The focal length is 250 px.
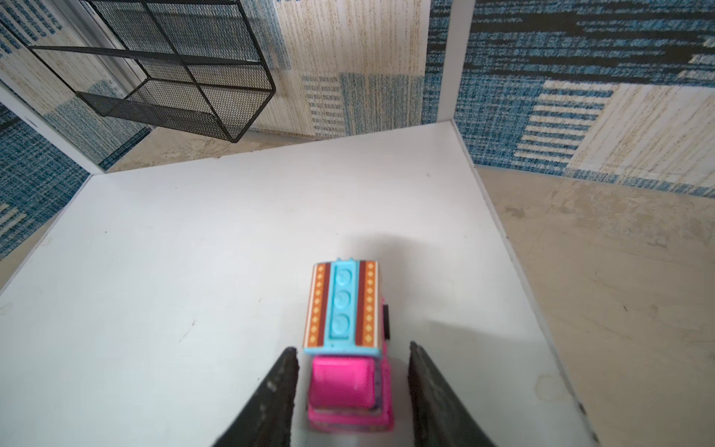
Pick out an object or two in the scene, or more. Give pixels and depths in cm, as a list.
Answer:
- pink car [345, 309]: 8.3 cm
- shelf [194, 251]: 14.8 cm

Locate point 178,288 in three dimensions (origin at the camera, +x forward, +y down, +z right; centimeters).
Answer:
(13.5, 3.4, -9.4)

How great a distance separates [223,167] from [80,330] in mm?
117

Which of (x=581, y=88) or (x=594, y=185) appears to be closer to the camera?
(x=581, y=88)

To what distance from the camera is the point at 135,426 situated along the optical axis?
10.2 cm

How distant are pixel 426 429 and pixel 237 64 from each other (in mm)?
433

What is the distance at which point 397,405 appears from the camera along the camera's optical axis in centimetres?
9.3

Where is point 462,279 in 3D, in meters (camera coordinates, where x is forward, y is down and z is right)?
(0.116, 0.026, 0.050)

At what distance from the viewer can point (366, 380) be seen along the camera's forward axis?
75 millimetres

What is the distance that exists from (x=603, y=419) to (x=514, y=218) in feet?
0.623

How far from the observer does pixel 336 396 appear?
0.075 m

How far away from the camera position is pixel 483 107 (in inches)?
13.51

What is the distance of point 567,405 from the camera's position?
3.42 inches

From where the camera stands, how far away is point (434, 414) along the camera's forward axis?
0.219ft

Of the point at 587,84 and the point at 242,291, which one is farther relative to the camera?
the point at 587,84

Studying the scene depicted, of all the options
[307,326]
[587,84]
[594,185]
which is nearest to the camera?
[307,326]

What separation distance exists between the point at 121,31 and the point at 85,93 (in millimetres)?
134

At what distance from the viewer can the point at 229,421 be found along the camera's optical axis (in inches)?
3.86
